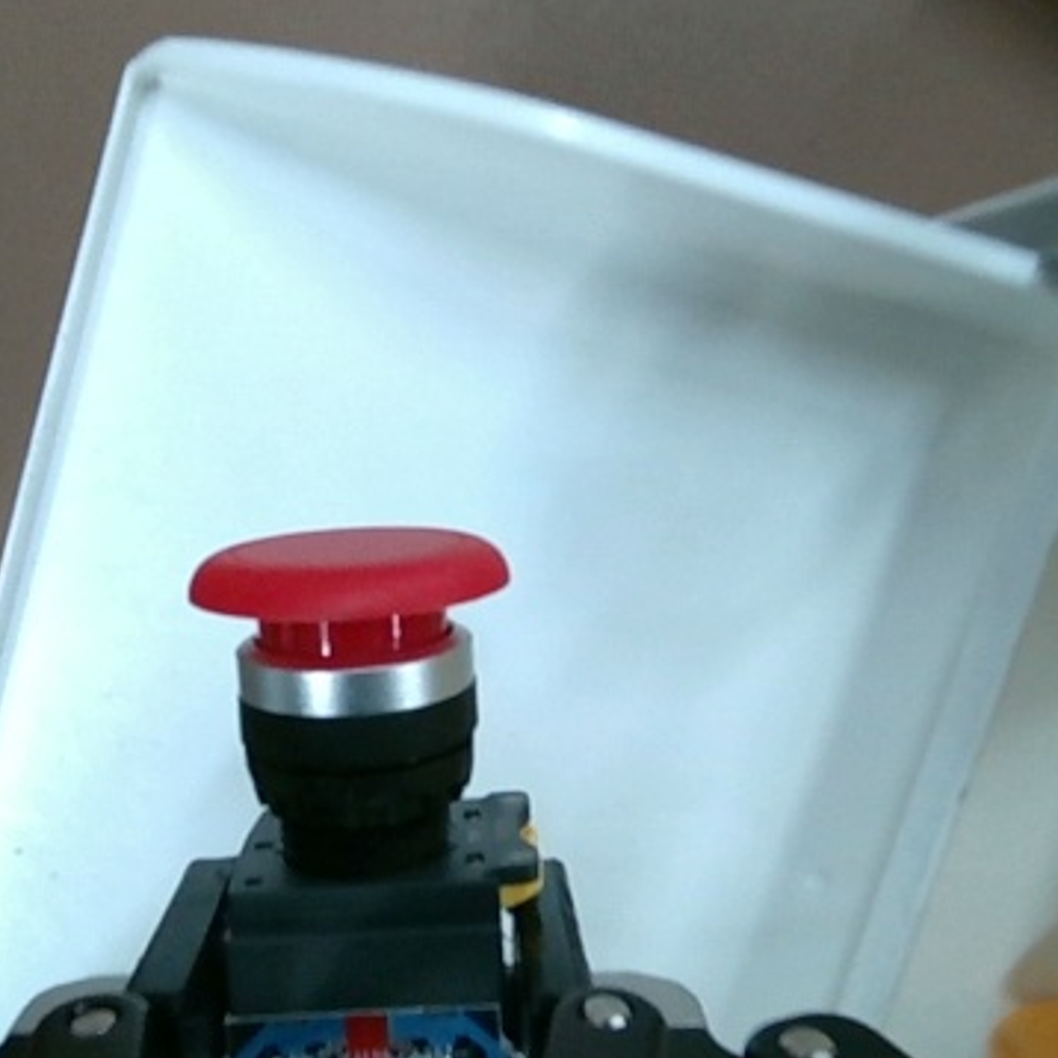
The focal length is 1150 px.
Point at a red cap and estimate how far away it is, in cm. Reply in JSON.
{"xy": [350, 574], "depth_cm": 13.6}
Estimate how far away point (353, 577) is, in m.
0.135
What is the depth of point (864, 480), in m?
0.250
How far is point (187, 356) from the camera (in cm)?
24.0
